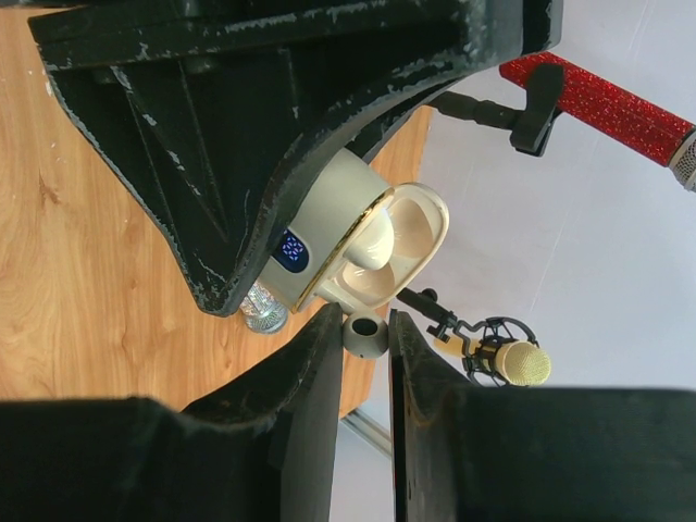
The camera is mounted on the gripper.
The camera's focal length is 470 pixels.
> Checking: how far is pixel (47, 213) from pixel (227, 268)? Give it in mm. Roughly is fine.
Around 298 mm, point to point.
> Using depth, how far is pixel (212, 188) from pixel (639, 494)? Give it in mm. Roughly is fine.
Estimated: 108 mm.
> What's the distance to pixel (52, 347) from the camera position? Give it in mm. Roughly is fine.
407 mm.
> How far off is pixel (227, 268) from whoever took this picture? Give it in mm. Roughly is fine.
Looks like 133 mm.
> Of pixel (47, 213) and pixel (639, 494), which one is farther from the camera?
Pixel (47, 213).
